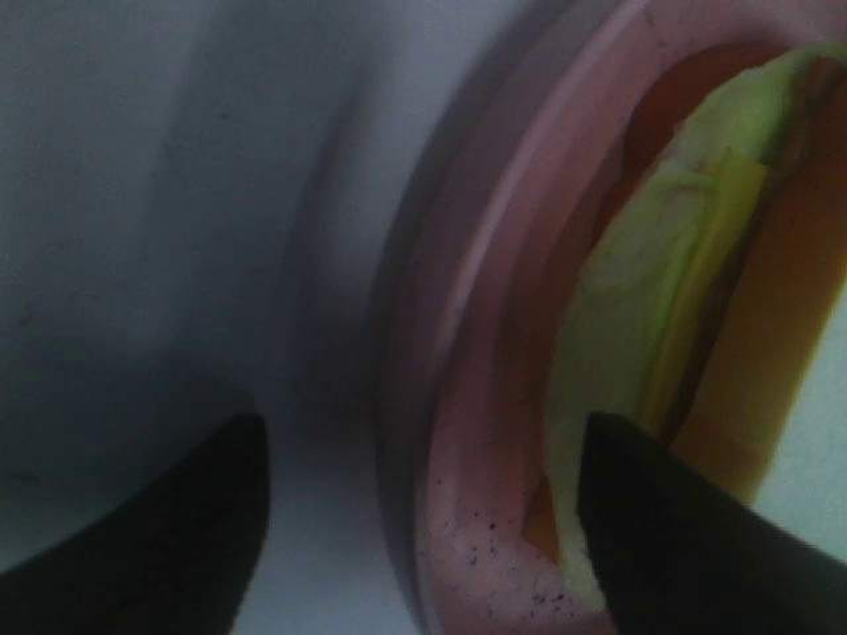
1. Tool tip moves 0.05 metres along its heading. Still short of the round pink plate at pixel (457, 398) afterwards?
no
